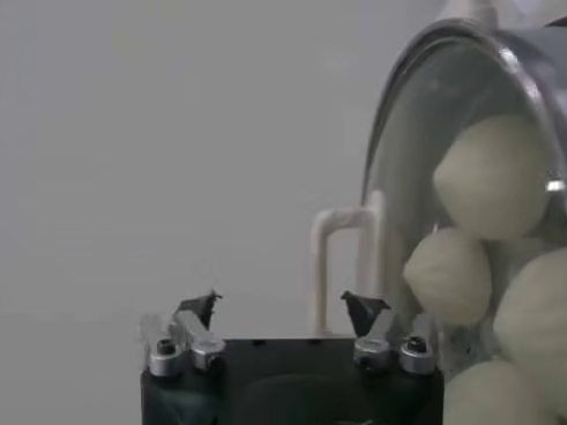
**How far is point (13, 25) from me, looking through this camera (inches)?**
roughly 23.2 in

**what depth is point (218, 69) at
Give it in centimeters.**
roughly 60.9 cm

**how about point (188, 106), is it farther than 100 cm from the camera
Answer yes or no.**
no

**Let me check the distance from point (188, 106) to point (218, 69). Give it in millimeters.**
roughly 77 mm

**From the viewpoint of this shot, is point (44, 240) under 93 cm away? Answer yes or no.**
yes

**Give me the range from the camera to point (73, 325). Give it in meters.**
roughly 0.578 m

